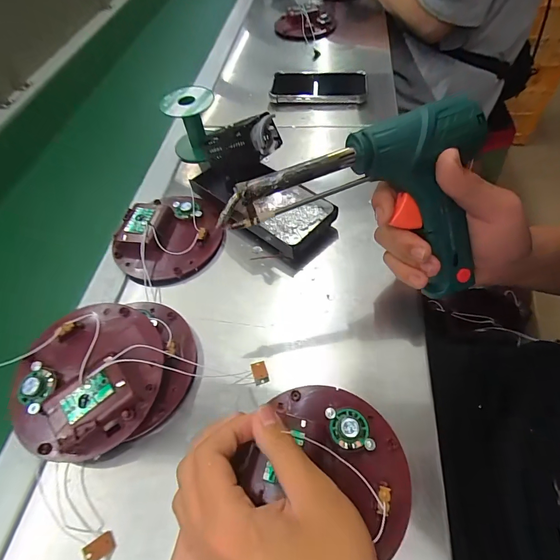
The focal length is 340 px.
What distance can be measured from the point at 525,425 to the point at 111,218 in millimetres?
1348

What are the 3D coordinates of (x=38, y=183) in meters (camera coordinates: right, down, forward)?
(-0.767, -0.307, 1.069)

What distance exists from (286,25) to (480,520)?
0.844m

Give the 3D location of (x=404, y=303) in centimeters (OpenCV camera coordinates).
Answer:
(13.0, 2.5, 35.1)

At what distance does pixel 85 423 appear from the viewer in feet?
0.782

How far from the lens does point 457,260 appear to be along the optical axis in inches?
10.36

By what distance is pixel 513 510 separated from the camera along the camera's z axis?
29.1cm

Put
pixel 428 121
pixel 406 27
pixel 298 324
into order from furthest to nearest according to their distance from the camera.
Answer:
pixel 406 27 → pixel 298 324 → pixel 428 121

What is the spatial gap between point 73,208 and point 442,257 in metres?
1.264

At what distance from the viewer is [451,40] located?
0.670 metres

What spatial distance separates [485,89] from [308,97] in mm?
521

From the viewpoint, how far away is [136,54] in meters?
1.287

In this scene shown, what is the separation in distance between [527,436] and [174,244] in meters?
0.408

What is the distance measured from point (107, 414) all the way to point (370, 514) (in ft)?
0.634

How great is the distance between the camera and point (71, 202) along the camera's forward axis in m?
1.161

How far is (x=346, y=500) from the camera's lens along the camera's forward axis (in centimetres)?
19.3

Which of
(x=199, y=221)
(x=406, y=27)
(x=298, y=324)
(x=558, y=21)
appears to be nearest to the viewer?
(x=199, y=221)

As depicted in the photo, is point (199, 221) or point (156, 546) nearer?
point (156, 546)

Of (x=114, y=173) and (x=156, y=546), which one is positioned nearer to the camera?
(x=156, y=546)

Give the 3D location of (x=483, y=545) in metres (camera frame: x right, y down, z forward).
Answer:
(0.176, 0.229, 0.290)

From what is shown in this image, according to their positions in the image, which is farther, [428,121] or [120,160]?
[120,160]

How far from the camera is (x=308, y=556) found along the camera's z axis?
16.6 cm

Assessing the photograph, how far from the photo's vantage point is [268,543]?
0.542 feet
